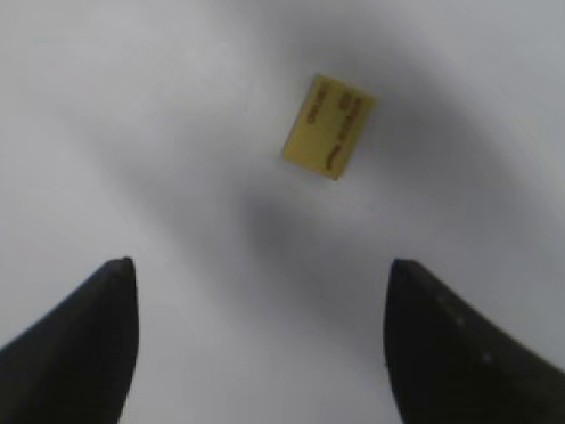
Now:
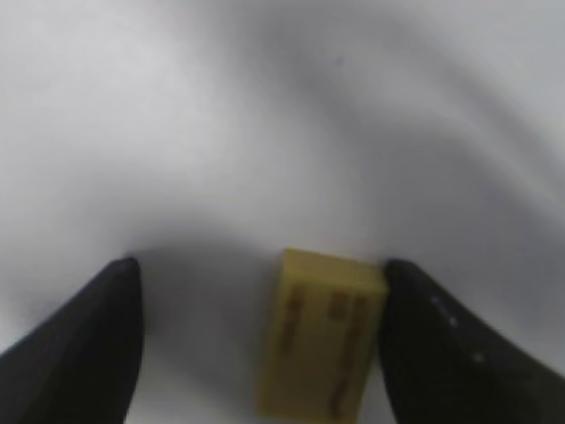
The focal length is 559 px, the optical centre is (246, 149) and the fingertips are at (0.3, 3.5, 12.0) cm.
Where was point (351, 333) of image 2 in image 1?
[349, 118]
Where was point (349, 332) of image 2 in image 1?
[347, 117]
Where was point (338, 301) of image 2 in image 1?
[346, 98]
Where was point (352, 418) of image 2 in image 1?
[338, 172]
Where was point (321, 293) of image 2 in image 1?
[337, 91]
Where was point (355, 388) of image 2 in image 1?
[345, 153]
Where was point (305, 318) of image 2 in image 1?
[325, 104]
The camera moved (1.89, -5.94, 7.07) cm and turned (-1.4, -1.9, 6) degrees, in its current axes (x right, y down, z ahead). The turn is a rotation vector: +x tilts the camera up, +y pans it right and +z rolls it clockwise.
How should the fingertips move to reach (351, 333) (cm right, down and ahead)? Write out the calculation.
Same point in image 1: (349, 118)
Lens distortion: small
Without the rotation = (349, 118) rotated by (1.4, 1.9, -6) degrees = (364, 92)
Shift in y = 92 - 333 = -241 px
Pixels from centre = 92 - 149 = -57 px
Depth = (focal length * move down - pixels from centre * move ahead) / shift = (559 * (-5.94) - (-57) * 7.07) / (-241) = (-3320.46 - (-402.99)) / (-241) = -2917.47 / (-241) = 12.1 cm
Right of the camera = (x - centre x) * depth / focal length = (351 - 246) * 12.1 / 559 = 2.3 cm
Down from the camera = (y - centre y) * depth / focal length = (333 - 149) * 12.1 / 559 = 4.0 cm
From the fingertips = (right, down, depth) - fingertips = (2.3, 4.0, 12.1) - (0.3, 3.5, 12.0) = (2.0, 0.5, 0.1) cm
Between the fingers? yes
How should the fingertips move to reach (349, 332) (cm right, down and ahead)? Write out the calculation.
Same point in image 1: (347, 117)
Lens distortion: small
Without the rotation = (347, 117) rotated by (1.4, 1.9, -6) degrees = (362, 92)
Shift in y = 92 - 332 = -240 px
Pixels from centre = 92 - 149 = -57 px
Depth = (focal length * move down - pixels from centre * move ahead) / shift = (559 * (-5.94) - (-57) * 7.07) / (-240) = (-3320.46 - (-402.99)) / (-240) = -2917.47 / (-240) = 12.2 cm
Right of the camera = (x - centre x) * depth / focal length = (349 - 246) * 12.2 / 559 = 2.2 cm
Down from the camera = (y - centre y) * depth / focal length = (332 - 149) * 12.2 / 559 = 4.0 cm
From the fingertips = (right, down, depth) - fingertips = (2.2, 4.0, 12.2) - (0.3, 3.5, 12.0) = (1.9, 0.5, 0.2) cm
Between the fingers? yes
